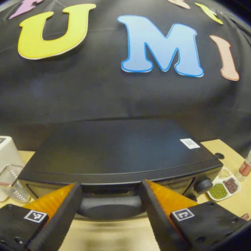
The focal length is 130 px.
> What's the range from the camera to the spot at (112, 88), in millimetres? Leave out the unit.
427
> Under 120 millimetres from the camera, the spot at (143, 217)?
no
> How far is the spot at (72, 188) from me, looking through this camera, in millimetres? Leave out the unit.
113
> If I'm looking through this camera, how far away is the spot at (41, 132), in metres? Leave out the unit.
0.453
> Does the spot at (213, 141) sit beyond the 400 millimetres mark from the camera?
yes
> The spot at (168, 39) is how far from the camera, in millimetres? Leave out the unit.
361
